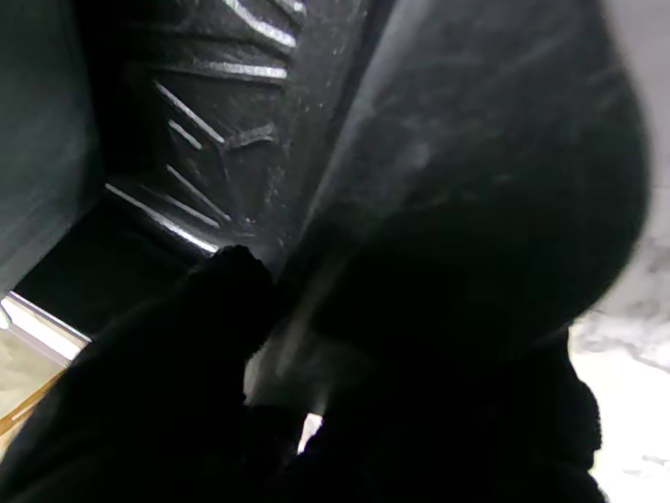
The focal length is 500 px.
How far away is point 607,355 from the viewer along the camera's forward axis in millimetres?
159

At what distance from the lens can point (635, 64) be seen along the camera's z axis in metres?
0.090

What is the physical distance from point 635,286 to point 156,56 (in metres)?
0.135

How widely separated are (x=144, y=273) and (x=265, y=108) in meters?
0.098

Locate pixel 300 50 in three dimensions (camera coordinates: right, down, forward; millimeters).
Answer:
(-8, -43, 107)

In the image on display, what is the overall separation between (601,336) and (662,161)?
0.209 ft

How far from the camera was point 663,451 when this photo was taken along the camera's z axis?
183mm

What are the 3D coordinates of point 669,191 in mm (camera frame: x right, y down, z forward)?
(69, -13, 112)

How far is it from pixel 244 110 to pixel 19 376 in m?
0.757

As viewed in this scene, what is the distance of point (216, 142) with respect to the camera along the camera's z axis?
13.9cm

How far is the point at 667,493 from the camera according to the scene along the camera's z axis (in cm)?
20.1

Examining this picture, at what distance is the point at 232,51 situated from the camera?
114 millimetres

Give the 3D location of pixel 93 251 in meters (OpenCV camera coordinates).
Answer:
(-0.095, 0.000, 0.187)

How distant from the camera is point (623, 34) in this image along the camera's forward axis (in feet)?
0.281

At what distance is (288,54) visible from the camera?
0.358 feet

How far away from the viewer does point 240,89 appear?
122mm
